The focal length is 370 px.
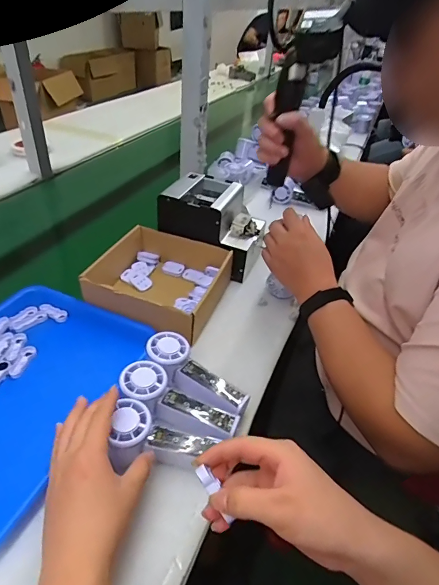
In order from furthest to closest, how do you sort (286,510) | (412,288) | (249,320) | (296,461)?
(249,320) → (412,288) → (296,461) → (286,510)

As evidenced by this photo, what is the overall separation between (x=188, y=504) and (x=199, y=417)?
3.69 inches

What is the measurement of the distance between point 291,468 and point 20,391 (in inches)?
14.87

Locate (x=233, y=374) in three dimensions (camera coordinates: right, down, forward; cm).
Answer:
(2.1, 12.7, 57.7)

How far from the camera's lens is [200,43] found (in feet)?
2.24

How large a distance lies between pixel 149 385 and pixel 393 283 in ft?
1.14

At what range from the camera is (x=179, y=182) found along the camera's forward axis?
73.6 centimetres

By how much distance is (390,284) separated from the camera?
51.6 centimetres

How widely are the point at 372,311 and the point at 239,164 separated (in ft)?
2.23

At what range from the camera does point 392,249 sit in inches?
21.57

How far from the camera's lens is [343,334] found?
49.0cm

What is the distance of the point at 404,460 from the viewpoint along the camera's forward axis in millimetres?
421

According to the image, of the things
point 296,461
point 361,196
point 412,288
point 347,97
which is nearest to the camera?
point 296,461

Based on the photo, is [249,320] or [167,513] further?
[249,320]

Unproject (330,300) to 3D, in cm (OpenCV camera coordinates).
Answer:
(15.7, 1.2, 52.7)

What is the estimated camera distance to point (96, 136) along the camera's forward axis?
1333mm

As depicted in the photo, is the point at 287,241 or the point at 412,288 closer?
the point at 412,288

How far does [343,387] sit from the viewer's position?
1.530 feet

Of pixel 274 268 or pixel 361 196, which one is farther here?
pixel 361 196

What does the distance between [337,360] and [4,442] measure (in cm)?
41.9

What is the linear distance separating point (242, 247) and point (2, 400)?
44.6 centimetres

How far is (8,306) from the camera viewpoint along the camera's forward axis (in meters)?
0.58

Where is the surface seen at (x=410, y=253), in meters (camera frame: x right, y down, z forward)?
(0.250, -0.051, 0.489)
